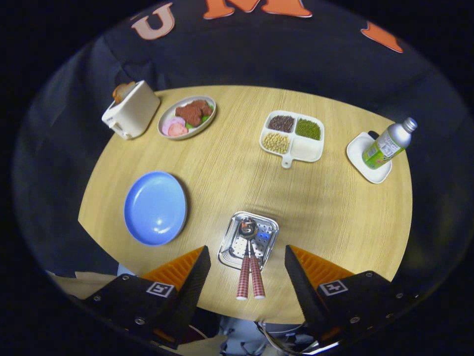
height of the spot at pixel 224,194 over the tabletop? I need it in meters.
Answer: 0.000
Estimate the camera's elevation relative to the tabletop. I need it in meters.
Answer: 0.326
